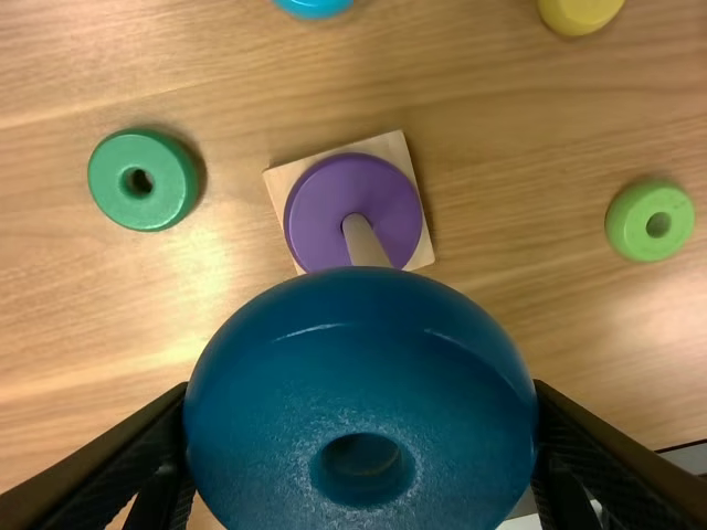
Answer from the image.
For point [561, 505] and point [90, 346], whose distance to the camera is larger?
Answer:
Between point [561, 505] and point [90, 346], the object deeper in the scene is point [90, 346].
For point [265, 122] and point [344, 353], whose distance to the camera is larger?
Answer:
Between point [265, 122] and point [344, 353], the object deeper in the scene is point [265, 122].
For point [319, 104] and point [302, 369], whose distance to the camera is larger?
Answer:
Between point [319, 104] and point [302, 369], the object deeper in the scene is point [319, 104].
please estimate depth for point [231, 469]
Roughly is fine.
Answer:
The estimated depth of point [231, 469] from the camera is 7 centimeters.
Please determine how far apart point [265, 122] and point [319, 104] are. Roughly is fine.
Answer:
Taking depth into account, point [265, 122] and point [319, 104] are 3 centimeters apart.
